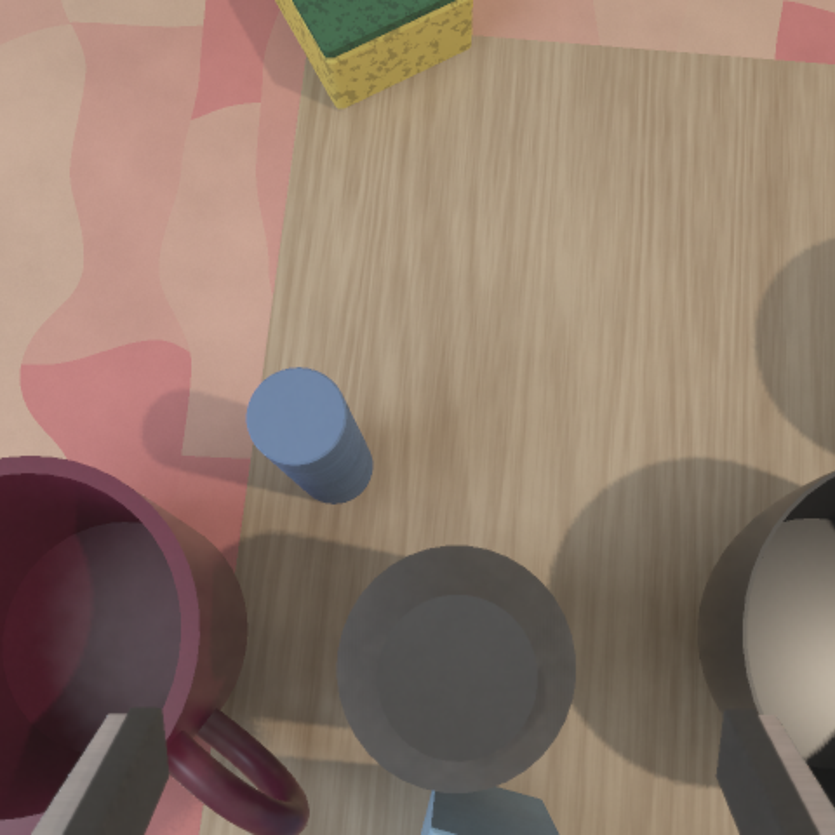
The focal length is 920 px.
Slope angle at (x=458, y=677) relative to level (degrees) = 0 deg
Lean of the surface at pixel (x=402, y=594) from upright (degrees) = 28 deg
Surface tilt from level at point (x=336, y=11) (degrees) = 0 deg
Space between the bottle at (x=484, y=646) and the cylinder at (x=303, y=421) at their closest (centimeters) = 3.5 cm
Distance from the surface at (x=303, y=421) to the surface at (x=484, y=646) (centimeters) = 9.2 cm
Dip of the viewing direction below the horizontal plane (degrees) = 77 deg
